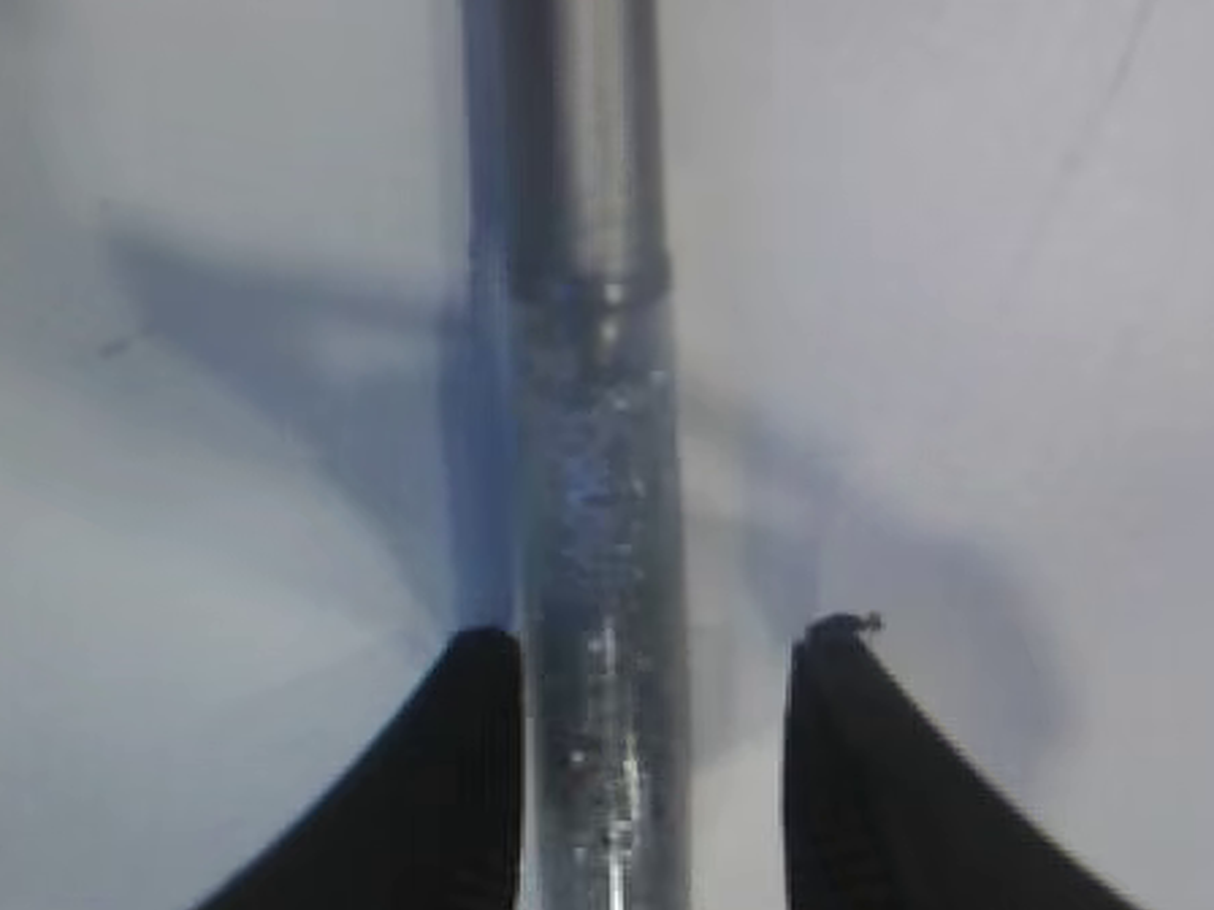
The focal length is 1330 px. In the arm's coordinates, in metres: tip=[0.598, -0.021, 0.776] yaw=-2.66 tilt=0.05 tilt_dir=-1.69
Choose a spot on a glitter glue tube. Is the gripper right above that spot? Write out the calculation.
Glitter glue tube: pixel (586, 277)
Going straight down, the gripper lands at: (658, 722)
Error right in the image ≈ -0.007 m
Error up in the image ≈ 0.041 m
Image right, in the arm's axes = (cos(yaw), sin(yaw)) = (cos(-2.66), sin(-2.66)) = (-0.886, -0.463)
Image up, in the arm's axes = (-sin(yaw), cos(yaw)) = (0.463, -0.886)
Move = error right × image right + error up × image up = -0.007 × (-0.886, -0.463) + 0.041 × (0.463, -0.886) = (0.025, -0.033) m
New position = tip + move = (0.598, -0.021) + (0.025, -0.033) = (0.623, -0.054) m
Distance to move = √(0.025² + (-0.033)²) = 0.041 m
Lined up (within 0.02 m)? 0.041 ≥ 0.02, so no
